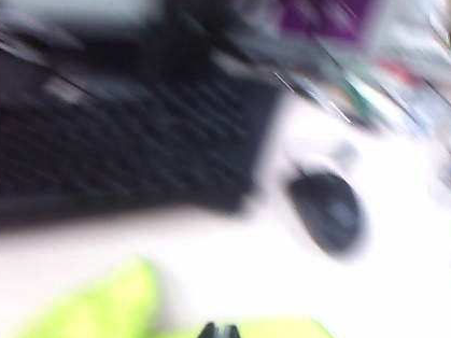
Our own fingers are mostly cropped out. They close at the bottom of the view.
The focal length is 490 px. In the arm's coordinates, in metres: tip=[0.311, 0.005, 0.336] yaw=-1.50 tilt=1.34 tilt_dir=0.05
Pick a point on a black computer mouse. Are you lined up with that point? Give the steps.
Black computer mouse: at (325, 200)
Spot straight below the gripper: below the picture
Gap right in the picture ≈ 0.092 m
Gap up in the picture ≈ 0.257 m
Picture right, in the arm's axes = (cos(yaw), sin(yaw)) = (cos(-1.50), sin(-1.50)) = (0.071, -0.997)
Picture up, in the arm's axes = (-sin(yaw), cos(yaw)) = (0.997, 0.071)
Move = gap right · picture right + gap up · picture up = 0.092 · (0.071, -0.997) + 0.257 · (0.997, 0.071) = (0.263, -0.073) m
Target = tip + move = (0.311, 0.005) + (0.263, -0.073) = (0.574, -0.068) m
Length of the move = √(0.263² + (-0.073)²) = 0.273 m
Lined up (within 0.02 m)? 0.273 ≥ 0.02, so no
